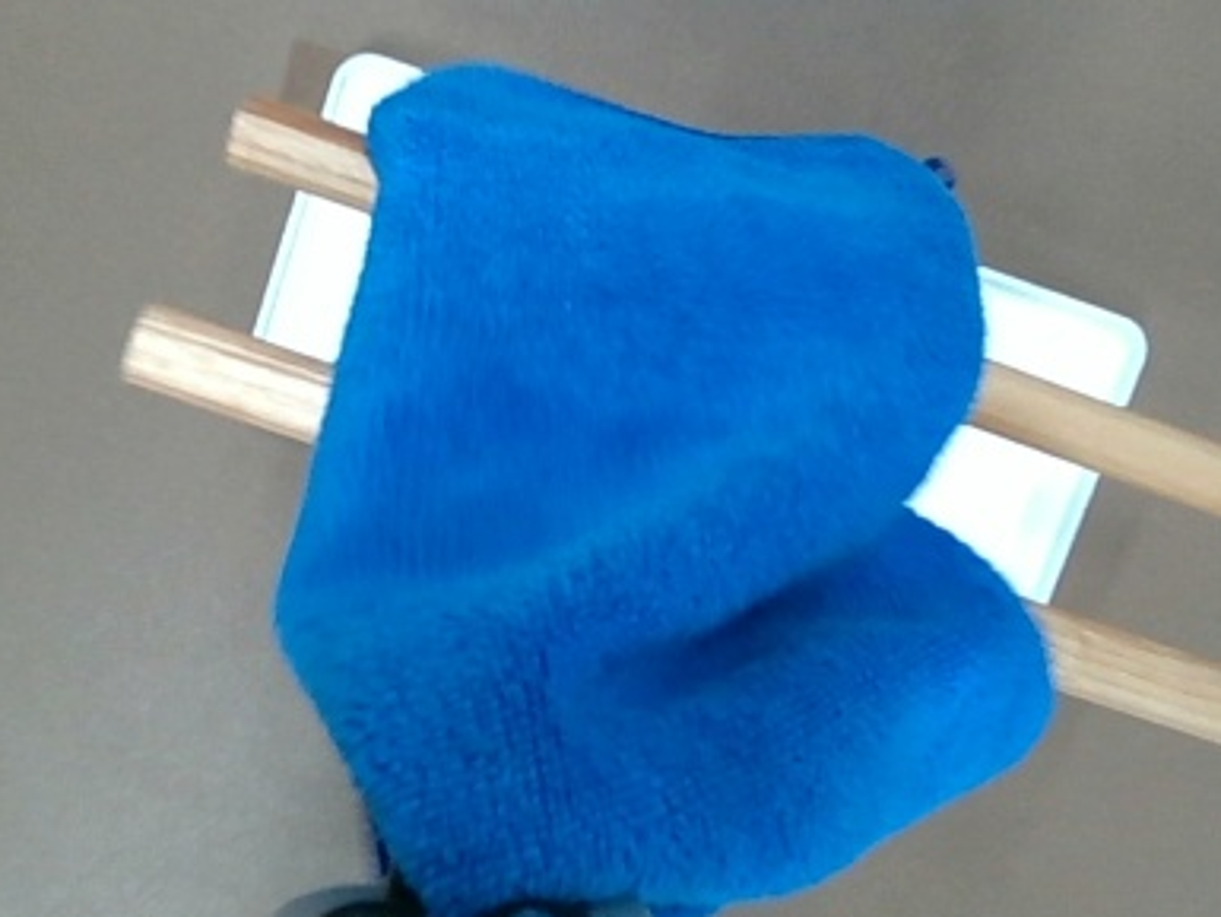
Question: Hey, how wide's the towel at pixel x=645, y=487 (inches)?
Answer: 4.0 inches

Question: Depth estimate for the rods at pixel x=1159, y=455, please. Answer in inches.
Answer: 9.9 inches

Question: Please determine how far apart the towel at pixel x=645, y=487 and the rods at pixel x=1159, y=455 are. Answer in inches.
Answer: 5.5 inches

